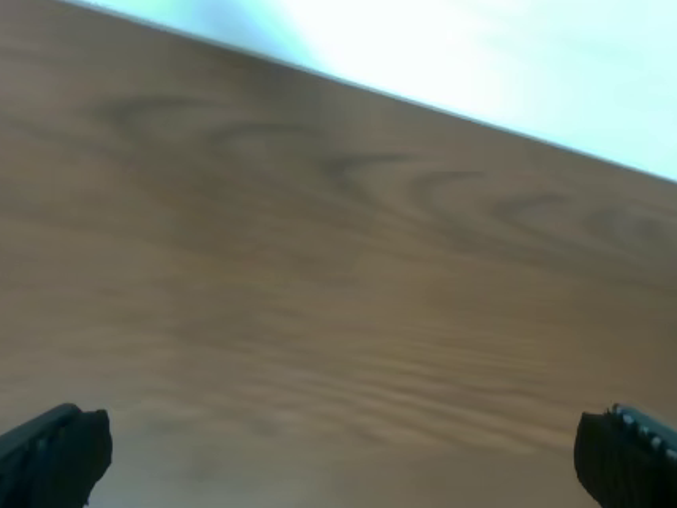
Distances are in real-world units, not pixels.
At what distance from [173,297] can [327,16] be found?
0.28 meters

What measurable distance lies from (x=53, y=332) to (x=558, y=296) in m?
0.49

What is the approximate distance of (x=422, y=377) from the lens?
483 mm

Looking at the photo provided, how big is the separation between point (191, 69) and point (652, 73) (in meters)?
0.45

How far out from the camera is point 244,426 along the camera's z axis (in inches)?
16.52

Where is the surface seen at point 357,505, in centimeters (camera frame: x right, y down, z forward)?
(1.6, 21.2, 43.2)

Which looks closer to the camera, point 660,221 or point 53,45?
point 53,45

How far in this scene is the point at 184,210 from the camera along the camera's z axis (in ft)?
1.48

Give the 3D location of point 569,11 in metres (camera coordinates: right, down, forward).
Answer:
(0.197, -0.206, 0.431)

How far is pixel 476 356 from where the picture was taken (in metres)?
0.51

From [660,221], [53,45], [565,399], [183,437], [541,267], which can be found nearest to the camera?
[183,437]

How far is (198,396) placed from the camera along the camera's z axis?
0.41 m

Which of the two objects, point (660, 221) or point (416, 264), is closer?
point (416, 264)

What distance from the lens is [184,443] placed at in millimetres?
401

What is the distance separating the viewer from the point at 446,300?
1.687 feet

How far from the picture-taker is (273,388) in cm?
43.5

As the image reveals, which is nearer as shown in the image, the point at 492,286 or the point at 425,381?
the point at 425,381

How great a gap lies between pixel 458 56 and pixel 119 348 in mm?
402

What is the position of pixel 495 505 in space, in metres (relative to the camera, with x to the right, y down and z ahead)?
(0.146, 0.234, 0.473)

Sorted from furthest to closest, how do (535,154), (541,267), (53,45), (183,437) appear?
(535,154) → (541,267) → (53,45) → (183,437)

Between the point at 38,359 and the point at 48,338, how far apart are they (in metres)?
0.02

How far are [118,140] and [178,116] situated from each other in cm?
5.8

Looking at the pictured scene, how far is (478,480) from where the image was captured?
0.47 m
